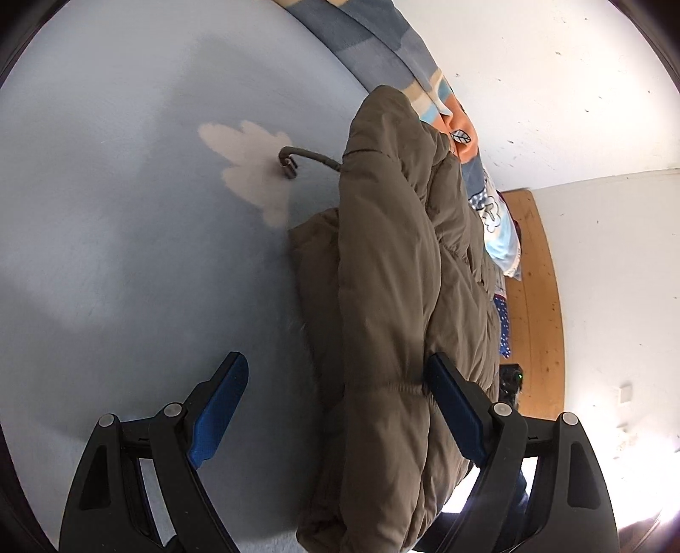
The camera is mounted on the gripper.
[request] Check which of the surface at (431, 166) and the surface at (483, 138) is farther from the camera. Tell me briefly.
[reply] The surface at (483, 138) is further away.
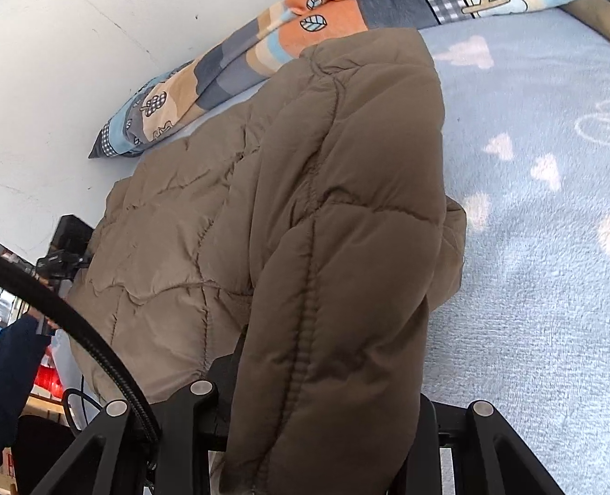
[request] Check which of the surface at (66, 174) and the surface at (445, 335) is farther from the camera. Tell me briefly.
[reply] The surface at (66, 174) is further away.
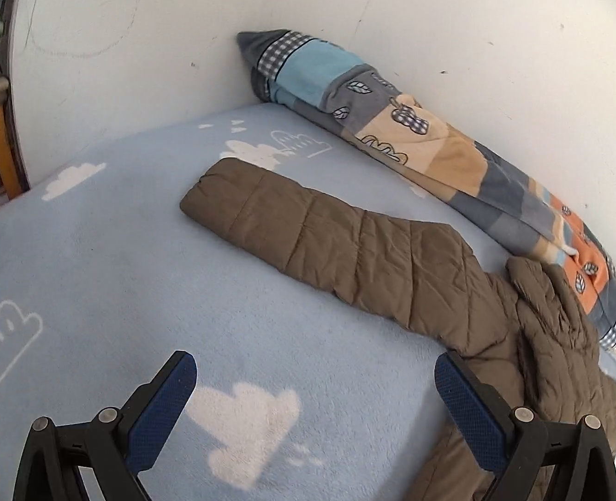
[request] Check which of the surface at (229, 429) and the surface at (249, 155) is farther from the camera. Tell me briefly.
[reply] The surface at (249, 155) is further away.
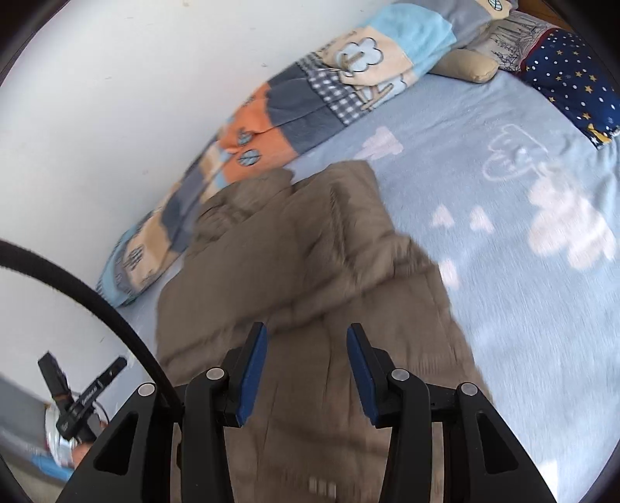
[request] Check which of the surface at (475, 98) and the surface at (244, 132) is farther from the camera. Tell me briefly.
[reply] The surface at (244, 132) is further away.
